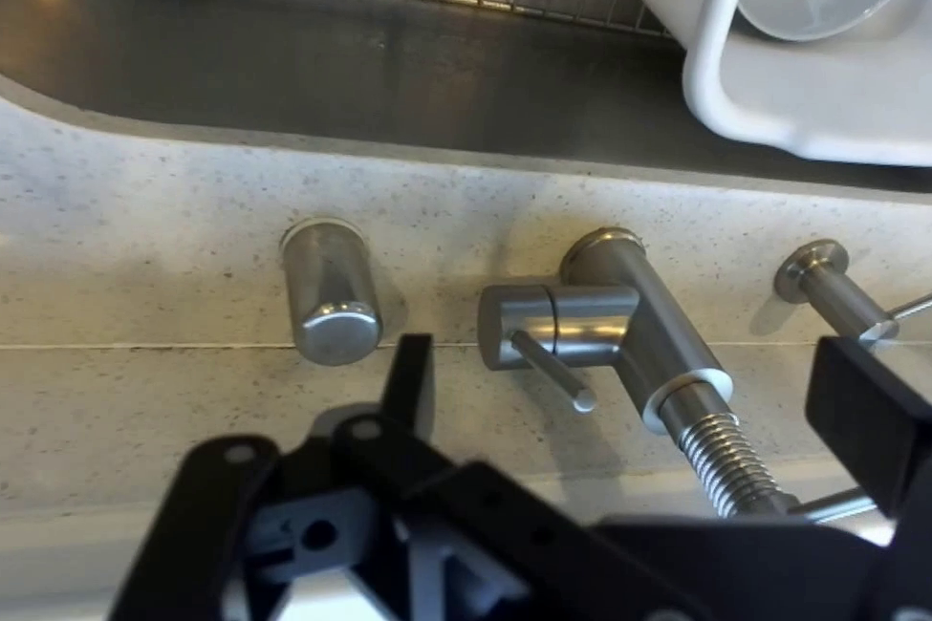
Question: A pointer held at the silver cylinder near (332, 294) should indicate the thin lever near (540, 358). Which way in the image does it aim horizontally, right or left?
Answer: Right

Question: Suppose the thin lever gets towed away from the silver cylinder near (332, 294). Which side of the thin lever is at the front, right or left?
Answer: Right

